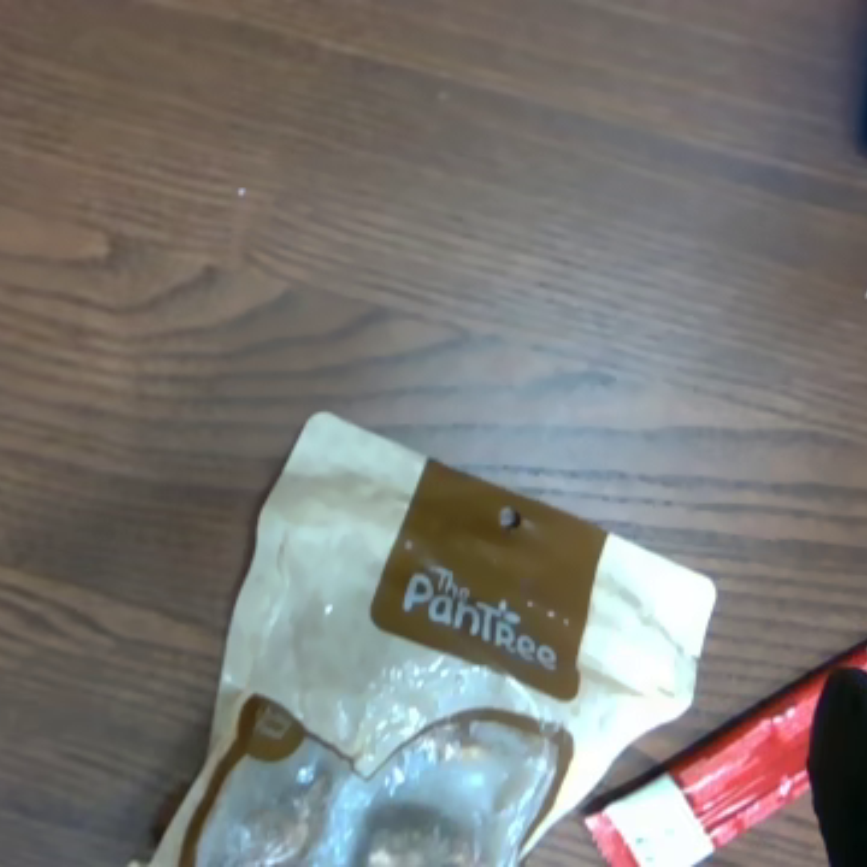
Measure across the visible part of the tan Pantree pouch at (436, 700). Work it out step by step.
Physical span ≈ 13.5 cm
Endpoints: (230, 637), (614, 756)
Span in pixels = √((614 − 230)² + (756 − 637)²) = 402 px
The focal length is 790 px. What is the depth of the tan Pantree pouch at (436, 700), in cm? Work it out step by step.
Depth = focal length × physical span ÷ span in pixels = 790 × 13.5 ÷ 402 = 26.5 cm
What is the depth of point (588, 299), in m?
0.287
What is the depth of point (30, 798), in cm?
26.8
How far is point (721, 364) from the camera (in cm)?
28.7
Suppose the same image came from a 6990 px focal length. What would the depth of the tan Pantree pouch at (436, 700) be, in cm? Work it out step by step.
Depth = focal length × physical span ÷ span in pixels = 6990 × 13.5 ÷ 402 = 234.7 cm
